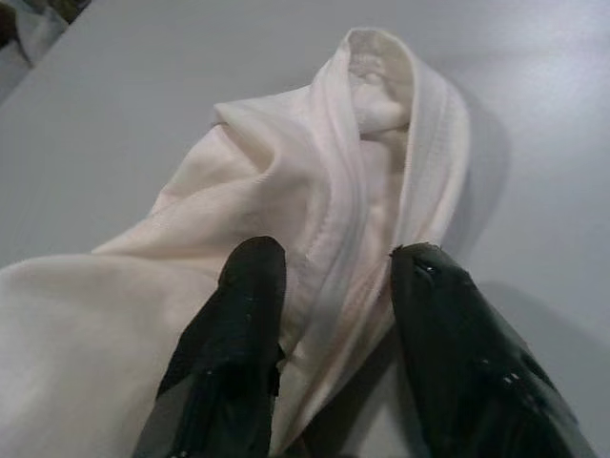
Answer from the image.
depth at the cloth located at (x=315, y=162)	11.0 cm
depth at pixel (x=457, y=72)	14.3 cm
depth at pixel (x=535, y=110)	12.3 cm
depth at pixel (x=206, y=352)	6.4 cm
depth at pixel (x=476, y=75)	13.8 cm
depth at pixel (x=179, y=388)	6.1 cm
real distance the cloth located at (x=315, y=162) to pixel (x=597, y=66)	9.6 cm
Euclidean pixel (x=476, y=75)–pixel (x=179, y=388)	13.9 cm
